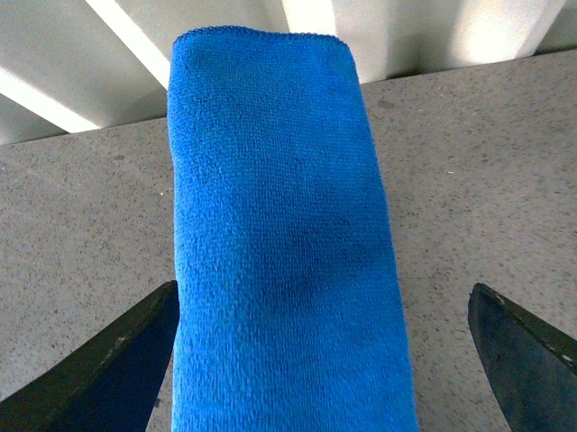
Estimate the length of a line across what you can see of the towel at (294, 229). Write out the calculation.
Physical span ~ 10.6 cm
Edges: (174, 231), (389, 228)
Apparent span = sqrt((389 - 174)**2 + (231 - 228)**2) = 215 px
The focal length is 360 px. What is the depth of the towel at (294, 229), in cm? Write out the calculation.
Distance = focal length * physical span / apparent span = 360 * 10.6 / 215 = 17.7 cm
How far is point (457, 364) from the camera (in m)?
0.258
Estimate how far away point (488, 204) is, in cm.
29.1
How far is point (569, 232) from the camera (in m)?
0.270
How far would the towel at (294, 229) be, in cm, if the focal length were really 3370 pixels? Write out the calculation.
Distance = focal length * physical span / apparent span = 3370 * 10.6 / 215 = 166.1 cm
